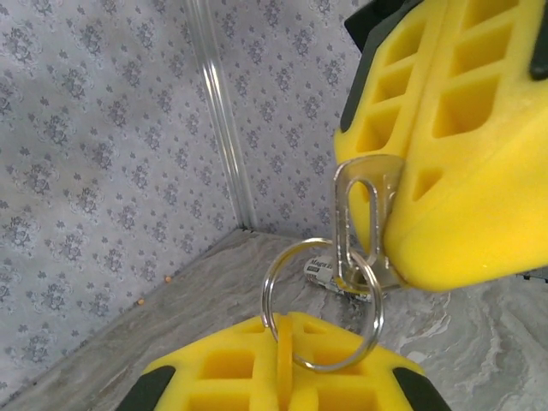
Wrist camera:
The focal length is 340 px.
**Question:** The spot at (398,282) vs the spot at (294,227): is the first one nearer the camera?
**Answer:** yes

**Question:** Quick check: how far is the spot at (294,227) from the spot at (402,140) in millimeters? Tell me briefly.
**Answer:** I get 836 mm.

**Question:** The spot at (167,312) or the spot at (436,376): which one is nearer the camera? Tell me briefly.
**Answer:** The spot at (436,376), by the look of it.

